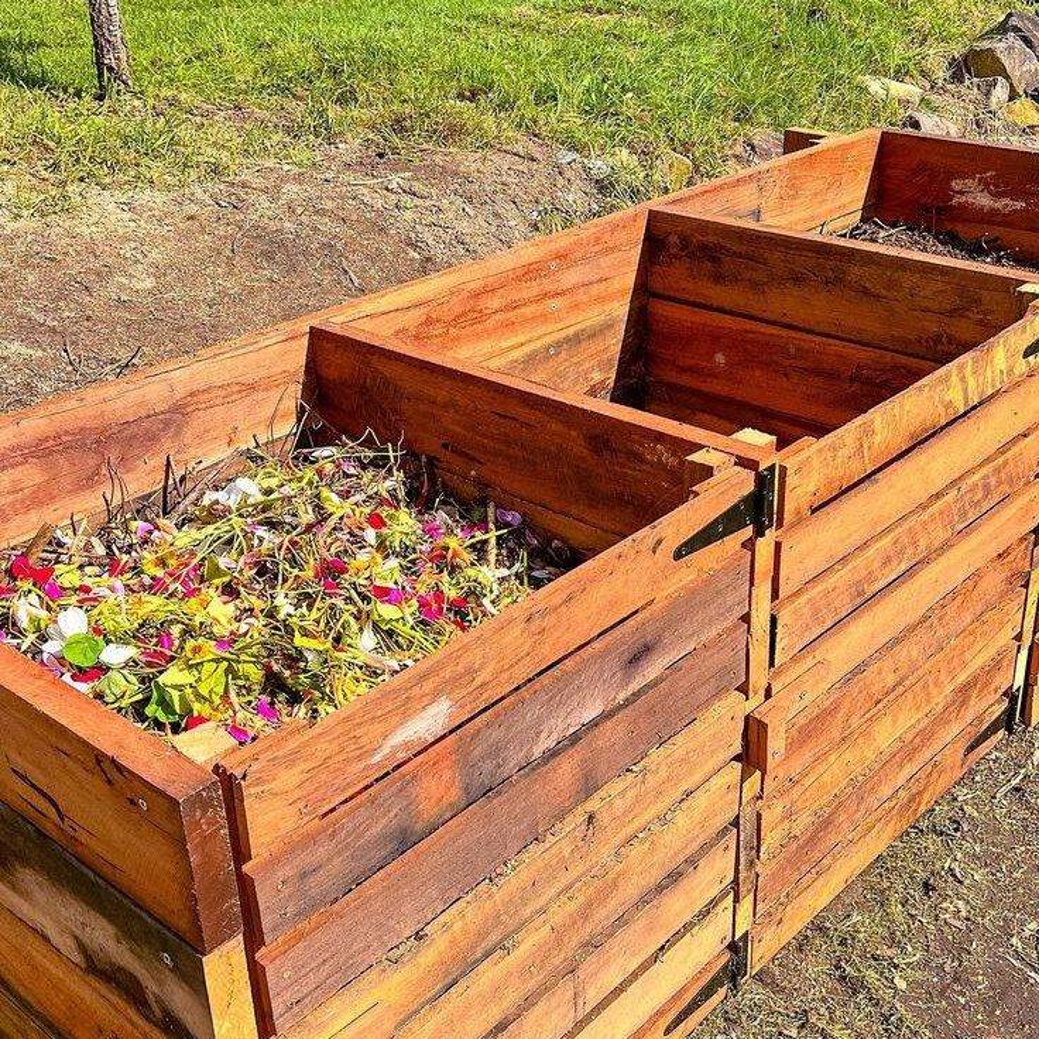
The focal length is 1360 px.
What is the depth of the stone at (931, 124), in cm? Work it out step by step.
Edges: (903, 119), (960, 131)
Real size ≈ 37.7 cm
Size in the image = √((960 − 903)² + (131 − 119)²) = 58 px
Distance from the camera = focal length × real size ÷ size in the image = 1360 × 37.7 ÷ 58 = 884.0 cm
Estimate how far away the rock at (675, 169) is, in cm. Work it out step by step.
Edges: (671, 151), (671, 191)
Real size ≈ 23.6 cm
Size in the image = 191 − 151 = 40 px
Distance from the camera = focal length × real size ÷ size in the image = 1360 × 23.6 ÷ 40 = 802.4 cm
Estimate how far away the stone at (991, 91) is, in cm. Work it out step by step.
Edges: (974, 87), (1009, 87)
Real size ≈ 25.7 cm
Size in the image = 1009 − 974 = 35 px
Distance from the camera = focal length × real size ÷ size in the image = 1360 × 25.7 ÷ 35 = 998.6 cm
